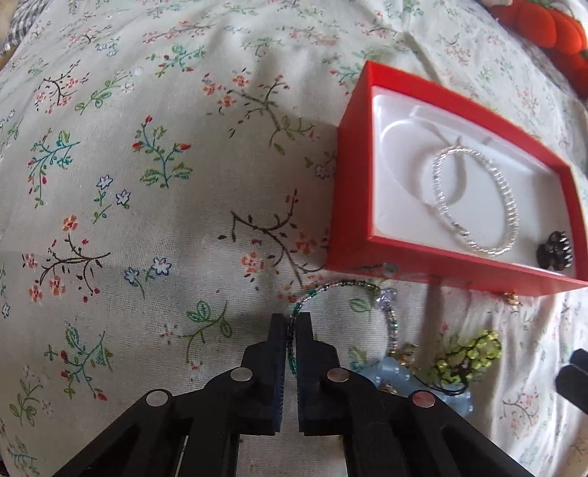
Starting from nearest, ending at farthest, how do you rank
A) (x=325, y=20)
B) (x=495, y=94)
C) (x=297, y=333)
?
1. (x=297, y=333)
2. (x=325, y=20)
3. (x=495, y=94)

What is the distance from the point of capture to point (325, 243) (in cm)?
13.6

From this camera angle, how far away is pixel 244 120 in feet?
0.467

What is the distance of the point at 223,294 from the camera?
4.71 inches

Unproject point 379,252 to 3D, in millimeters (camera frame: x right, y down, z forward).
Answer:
(30, 2, 92)

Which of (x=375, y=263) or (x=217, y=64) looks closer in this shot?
(x=375, y=263)

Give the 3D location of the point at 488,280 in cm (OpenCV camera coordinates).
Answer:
(9.8, 1.7, 11.1)

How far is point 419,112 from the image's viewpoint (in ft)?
0.401

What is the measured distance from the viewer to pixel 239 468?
0.097 m

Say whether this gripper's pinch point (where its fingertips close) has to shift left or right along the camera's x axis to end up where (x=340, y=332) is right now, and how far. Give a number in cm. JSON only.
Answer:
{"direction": "right", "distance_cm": 2.3}

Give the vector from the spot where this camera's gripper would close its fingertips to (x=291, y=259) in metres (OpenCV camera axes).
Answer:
(-0.001, -0.029, -0.001)

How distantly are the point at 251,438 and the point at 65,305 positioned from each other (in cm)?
11.5

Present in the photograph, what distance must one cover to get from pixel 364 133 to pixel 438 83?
0.551ft

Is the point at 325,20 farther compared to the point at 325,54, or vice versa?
the point at 325,20

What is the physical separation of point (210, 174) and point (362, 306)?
103 mm

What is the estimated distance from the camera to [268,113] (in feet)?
0.479

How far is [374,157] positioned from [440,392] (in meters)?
0.129

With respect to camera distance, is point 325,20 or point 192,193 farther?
point 325,20

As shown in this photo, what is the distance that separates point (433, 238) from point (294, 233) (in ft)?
0.216

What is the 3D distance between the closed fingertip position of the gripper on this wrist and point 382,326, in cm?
4.7

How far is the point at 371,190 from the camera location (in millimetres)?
87

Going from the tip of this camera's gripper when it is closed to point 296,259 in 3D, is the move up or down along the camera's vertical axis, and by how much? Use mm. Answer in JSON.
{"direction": "up", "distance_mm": 29}

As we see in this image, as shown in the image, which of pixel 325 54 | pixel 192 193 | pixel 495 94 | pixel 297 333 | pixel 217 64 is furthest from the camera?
pixel 495 94

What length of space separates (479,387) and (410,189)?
0.135 metres

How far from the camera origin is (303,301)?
127 mm

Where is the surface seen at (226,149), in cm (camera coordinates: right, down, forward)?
(-3.7, -5.3, 13.6)

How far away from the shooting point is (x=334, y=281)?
0.133 meters
